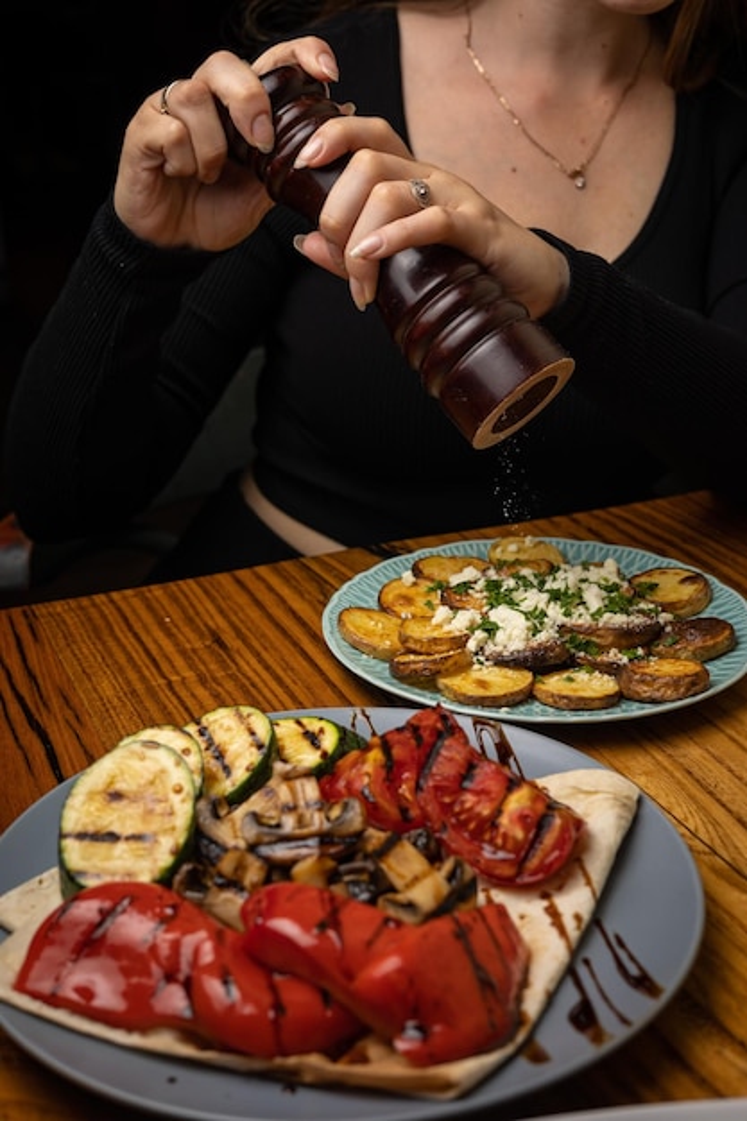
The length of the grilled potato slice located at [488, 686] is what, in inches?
1.9 inches
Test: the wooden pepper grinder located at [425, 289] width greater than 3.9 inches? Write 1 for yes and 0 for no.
0
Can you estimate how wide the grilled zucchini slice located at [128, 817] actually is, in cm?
5.5 centimeters
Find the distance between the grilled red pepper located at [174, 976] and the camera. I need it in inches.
31.6 inches
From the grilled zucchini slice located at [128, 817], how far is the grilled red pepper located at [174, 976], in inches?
3.6 inches
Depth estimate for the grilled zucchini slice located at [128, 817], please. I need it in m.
0.875 meters
